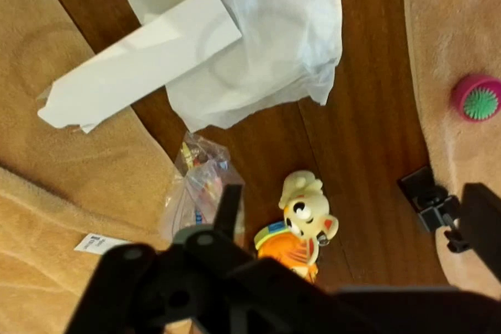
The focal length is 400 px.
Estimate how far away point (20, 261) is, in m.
0.531
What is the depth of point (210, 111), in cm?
44.6
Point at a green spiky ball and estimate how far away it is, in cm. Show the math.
Pixel: (482, 100)
Edge pixels: (469, 93), (491, 115)
Size in the image = √((491 - 469)² + (115 - 93)²) = 31 px
True size ≈ 3.9 cm
Distance from the camera = focal length × true size / size in the image = 400 × 3.9 / 31 = 50.3 cm
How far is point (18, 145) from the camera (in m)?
0.439
